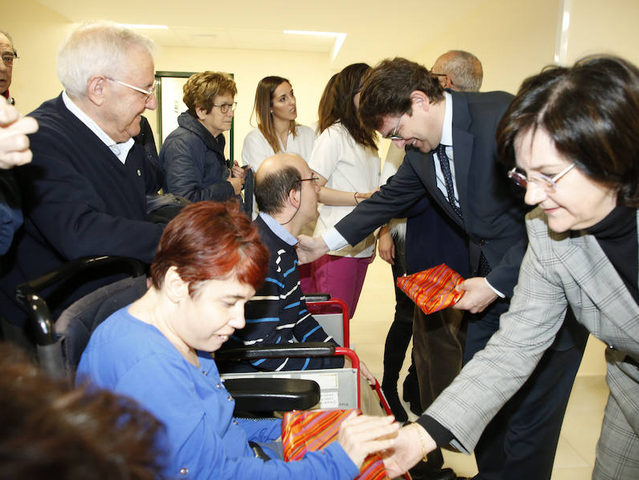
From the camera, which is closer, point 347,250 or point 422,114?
point 422,114

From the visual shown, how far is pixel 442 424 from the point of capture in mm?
1153

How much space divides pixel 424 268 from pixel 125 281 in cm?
143

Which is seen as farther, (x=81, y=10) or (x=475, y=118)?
(x=81, y=10)

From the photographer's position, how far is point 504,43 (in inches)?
177

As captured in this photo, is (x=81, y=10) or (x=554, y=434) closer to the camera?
(x=554, y=434)

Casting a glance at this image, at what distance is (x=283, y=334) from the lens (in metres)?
1.72

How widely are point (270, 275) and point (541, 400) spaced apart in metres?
1.05

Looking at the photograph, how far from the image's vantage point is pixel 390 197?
2.16 metres

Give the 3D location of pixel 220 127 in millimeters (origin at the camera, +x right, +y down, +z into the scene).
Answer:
(-575, -655, 2739)

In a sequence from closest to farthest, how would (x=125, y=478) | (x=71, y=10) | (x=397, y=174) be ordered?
1. (x=125, y=478)
2. (x=397, y=174)
3. (x=71, y=10)

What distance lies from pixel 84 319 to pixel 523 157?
103 centimetres

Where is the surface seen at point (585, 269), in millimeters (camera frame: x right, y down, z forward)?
(628, 69, 1092)

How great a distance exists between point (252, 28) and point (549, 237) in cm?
686

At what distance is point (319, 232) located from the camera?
2.66m

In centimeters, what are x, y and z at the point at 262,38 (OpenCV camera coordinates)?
(-94, -334, 776)

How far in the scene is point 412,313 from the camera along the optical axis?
8.40 feet

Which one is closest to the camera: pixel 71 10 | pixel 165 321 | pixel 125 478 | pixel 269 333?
pixel 125 478

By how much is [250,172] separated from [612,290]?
2.19 meters

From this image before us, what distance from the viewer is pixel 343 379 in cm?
147

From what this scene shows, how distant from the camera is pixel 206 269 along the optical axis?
3.27 feet

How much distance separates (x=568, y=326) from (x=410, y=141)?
34.3 inches

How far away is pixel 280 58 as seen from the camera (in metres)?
8.83
